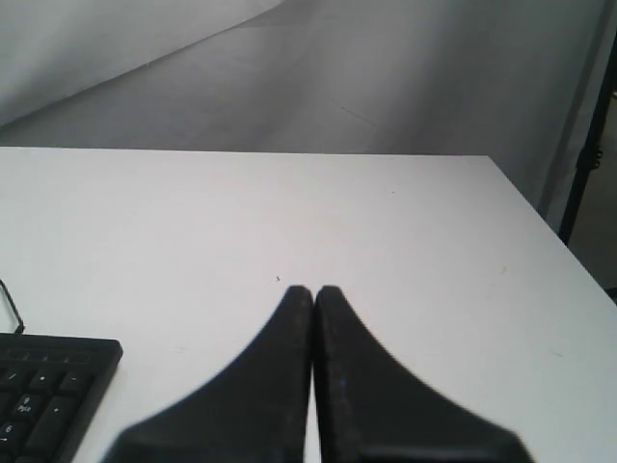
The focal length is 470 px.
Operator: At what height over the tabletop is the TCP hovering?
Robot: 18.4 cm
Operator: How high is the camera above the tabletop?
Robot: 27.3 cm
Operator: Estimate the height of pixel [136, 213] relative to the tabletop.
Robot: 0.0 cm
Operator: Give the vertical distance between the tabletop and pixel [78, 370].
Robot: 2.5 cm
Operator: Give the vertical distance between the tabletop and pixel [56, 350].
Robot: 2.5 cm
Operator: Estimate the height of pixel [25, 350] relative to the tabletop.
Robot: 2.6 cm
